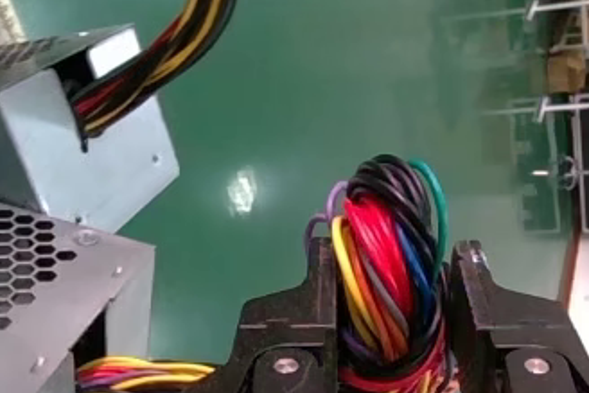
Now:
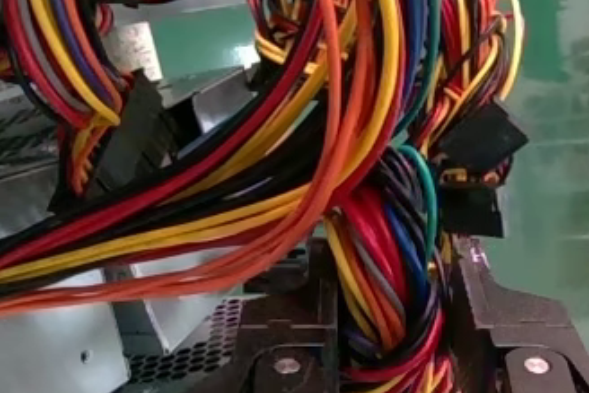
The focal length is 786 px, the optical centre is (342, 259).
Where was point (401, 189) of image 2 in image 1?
moved
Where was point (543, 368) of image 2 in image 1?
on the gripper
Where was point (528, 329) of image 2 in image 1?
on the gripper
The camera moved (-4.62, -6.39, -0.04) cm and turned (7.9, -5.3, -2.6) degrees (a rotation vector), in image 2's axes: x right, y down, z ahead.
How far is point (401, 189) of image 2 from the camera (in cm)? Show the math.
Match in image 1: it moved, so can't triangulate
Depth ≈ 15.4 cm
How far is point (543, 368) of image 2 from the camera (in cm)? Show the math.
Match in image 1: it moves with the camera, so can't triangulate
Depth ≈ 11.6 cm
